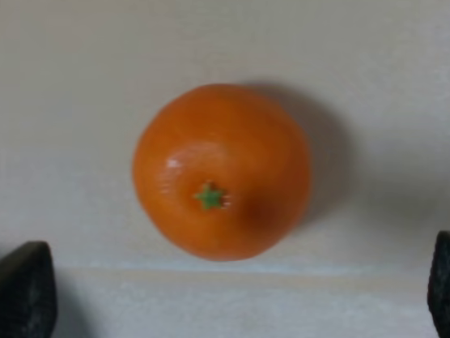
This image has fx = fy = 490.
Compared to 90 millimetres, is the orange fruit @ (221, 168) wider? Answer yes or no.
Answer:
No
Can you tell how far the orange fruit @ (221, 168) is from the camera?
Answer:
About 7.2 inches.
